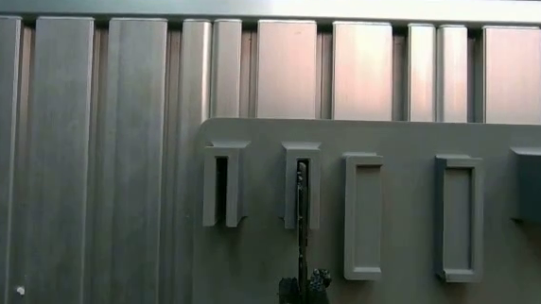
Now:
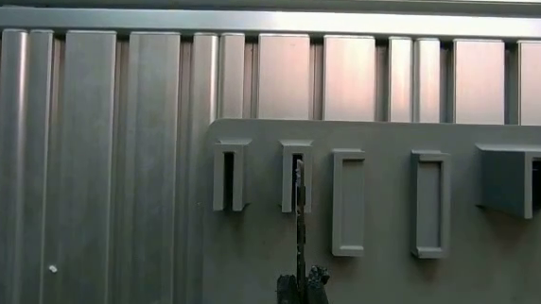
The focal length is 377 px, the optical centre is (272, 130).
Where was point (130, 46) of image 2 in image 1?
[109, 35]
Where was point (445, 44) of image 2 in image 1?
[473, 33]
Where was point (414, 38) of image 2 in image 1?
[437, 25]
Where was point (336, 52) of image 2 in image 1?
[347, 41]
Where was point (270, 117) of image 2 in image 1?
[270, 116]
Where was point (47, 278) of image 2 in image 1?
[13, 302]
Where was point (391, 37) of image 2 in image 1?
[410, 24]
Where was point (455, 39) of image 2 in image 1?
[485, 26]
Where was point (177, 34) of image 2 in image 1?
[163, 20]
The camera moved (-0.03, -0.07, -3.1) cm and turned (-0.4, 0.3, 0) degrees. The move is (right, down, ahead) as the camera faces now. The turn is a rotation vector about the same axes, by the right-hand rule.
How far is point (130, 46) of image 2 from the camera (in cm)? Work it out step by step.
Same point in image 1: (109, 35)
Lens distortion: small
With the camera's turn undone = (109, 35) rotated by (0.4, -0.3, 0) degrees = (106, 32)
Disparity in x = 106 - 130 = -24 px
Pixels from centre = 106 - 272 = -166 px
Depth = (focal length · move right - pixels from centre · move ahead) / disparity = (377 · (-0.03) - (-166) · (-3.1)) / (-24) = (-11.31 - 514.6) / (-24) = -525.91 / (-24) = 21.9 cm
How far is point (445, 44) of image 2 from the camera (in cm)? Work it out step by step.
Same point in image 1: (473, 33)
Lens distortion: small
With the camera's turn undone = (473, 33) rotated by (0.4, -0.3, 0) degrees = (471, 30)
Disparity in x = 471 - 445 = 26 px
Pixels from centre = 471 - 272 = 199 px
Depth = (focal length · move right - pixels from centre · move ahead) / disparity = (377 · (-0.03) - 199 · (-3.1)) / 26 = (-11.31 - (-616.9)) / 26 = 605.59 / 26 = 23.3 cm
